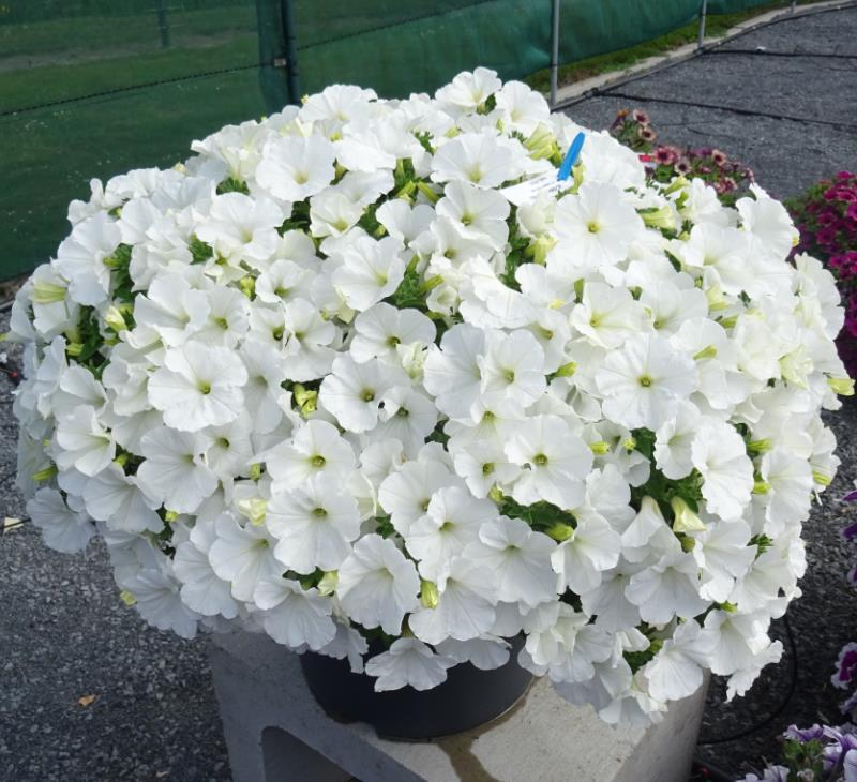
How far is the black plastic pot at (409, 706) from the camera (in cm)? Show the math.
Endpoints: (309, 690), (532, 676)
Real size ≈ 37.2 cm
Size in pixels = √((532 - 309)² + (690 - 676)²) = 223 px
Focal length ≈ 980 px
Distance = focal length × real size / size in pixels = 980 × 37.2 / 223 = 163.5 cm
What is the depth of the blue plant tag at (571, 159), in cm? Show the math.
Endpoints: (584, 132), (560, 181)
Real size ≈ 8.3 cm
Size in pixels = √((584 - 560)² + (181 - 132)²) = 55 px
Distance = focal length × real size / size in pixels = 980 × 8.3 / 55 = 147.9 cm
